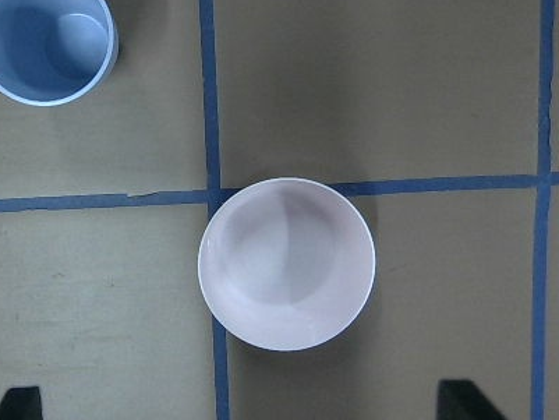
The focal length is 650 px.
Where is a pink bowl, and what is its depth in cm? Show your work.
Pixel: (287, 264)
Edge pixels: (197, 264), (375, 264)
Size in the image = 375 - 197 = 178 px
True size ≈ 12.1 cm
Depth = focal length * true size / size in the image = 650 * 12.1 / 178 = 44.2 cm
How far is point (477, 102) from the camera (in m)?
0.466
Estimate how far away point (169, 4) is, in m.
0.461
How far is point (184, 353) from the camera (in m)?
0.492
